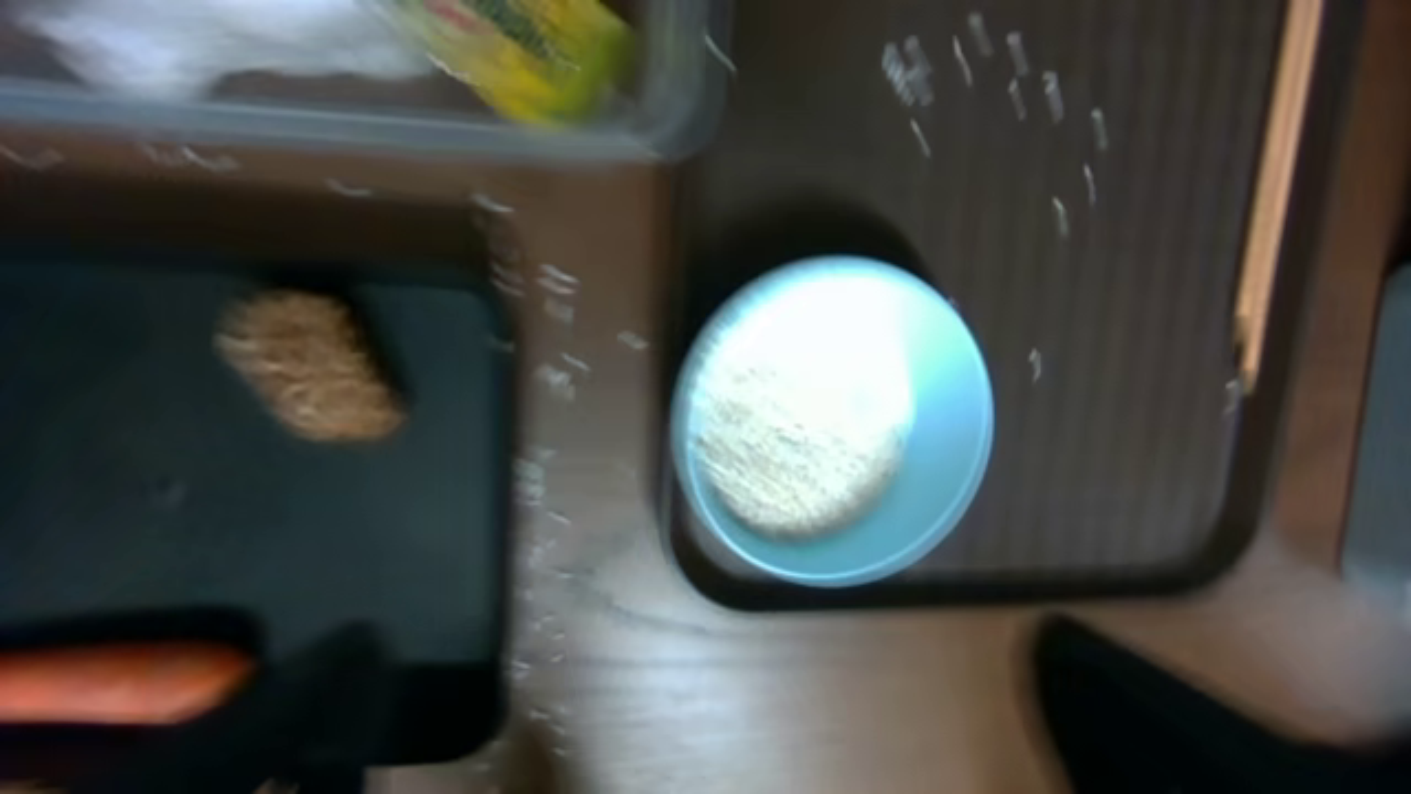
How broad is the bowl at (x=909, y=519)? Answer in a sentence. I'd estimate 124 millimeters.
At what distance from the camera does the bowl at (x=909, y=519) appear? Tell me briefly. About 290 millimeters.
